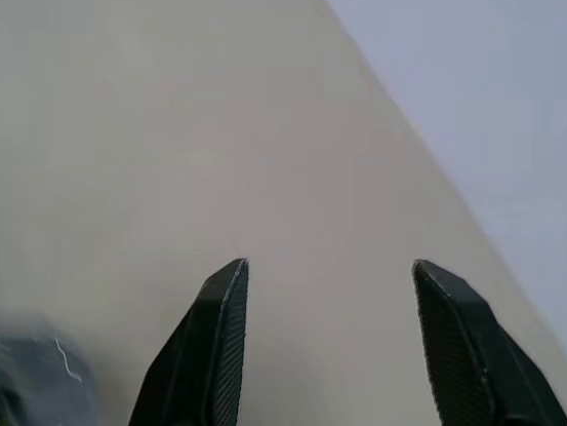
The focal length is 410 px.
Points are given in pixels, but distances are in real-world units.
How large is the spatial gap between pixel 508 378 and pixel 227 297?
0.171 feet

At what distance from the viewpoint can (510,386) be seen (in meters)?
0.064

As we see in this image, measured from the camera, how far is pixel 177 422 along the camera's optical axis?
0.199 feet

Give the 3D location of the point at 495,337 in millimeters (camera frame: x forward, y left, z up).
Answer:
(71, -38, -22)

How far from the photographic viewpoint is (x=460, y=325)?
75mm

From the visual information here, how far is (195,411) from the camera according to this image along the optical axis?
0.063 m

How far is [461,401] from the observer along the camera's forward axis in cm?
7.3

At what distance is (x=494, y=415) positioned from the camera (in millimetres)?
63

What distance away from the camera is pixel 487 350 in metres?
0.069

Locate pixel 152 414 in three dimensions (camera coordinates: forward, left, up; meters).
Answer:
(0.062, 0.020, -0.031)

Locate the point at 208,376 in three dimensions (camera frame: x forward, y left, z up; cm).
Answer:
(6.8, 1.3, -2.7)

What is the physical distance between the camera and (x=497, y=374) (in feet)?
0.215

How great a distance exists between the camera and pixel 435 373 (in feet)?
0.276
